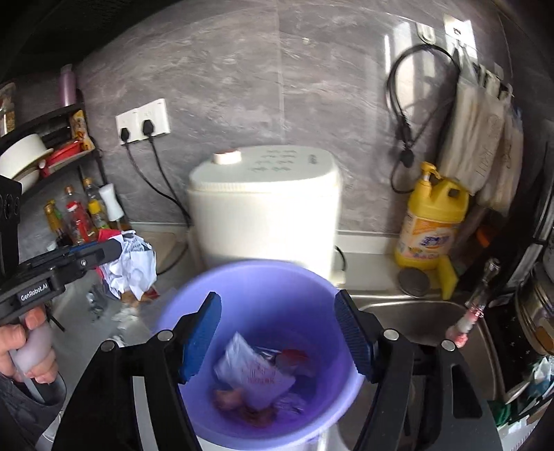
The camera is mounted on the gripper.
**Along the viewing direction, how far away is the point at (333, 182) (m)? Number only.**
0.227

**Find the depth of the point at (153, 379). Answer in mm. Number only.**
49

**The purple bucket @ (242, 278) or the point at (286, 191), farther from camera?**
purple bucket @ (242, 278)

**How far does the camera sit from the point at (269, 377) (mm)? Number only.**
222

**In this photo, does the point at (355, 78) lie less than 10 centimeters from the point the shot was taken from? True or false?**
false

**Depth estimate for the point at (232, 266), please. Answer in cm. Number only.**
23.9

